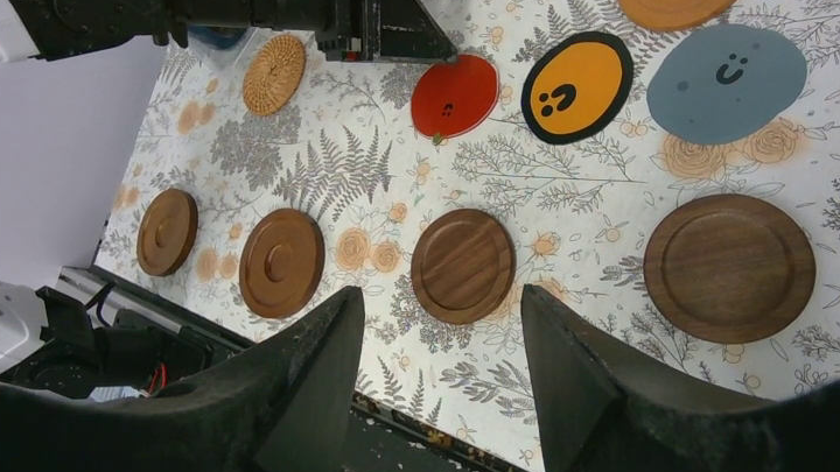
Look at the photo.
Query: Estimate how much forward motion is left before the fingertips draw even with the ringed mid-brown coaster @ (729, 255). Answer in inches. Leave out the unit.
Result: 3.9
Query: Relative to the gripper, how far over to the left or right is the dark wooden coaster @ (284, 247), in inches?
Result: left: 6.2
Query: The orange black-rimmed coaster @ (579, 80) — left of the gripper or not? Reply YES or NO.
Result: NO
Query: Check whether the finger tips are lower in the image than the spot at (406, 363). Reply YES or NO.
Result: NO
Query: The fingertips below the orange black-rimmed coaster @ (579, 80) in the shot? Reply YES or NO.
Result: YES
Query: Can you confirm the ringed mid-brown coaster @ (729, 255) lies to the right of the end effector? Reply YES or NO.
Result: YES
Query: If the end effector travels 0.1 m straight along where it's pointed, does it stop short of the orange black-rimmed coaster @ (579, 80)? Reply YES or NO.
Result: YES
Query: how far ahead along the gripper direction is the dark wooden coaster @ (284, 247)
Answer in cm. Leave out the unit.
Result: 22.5
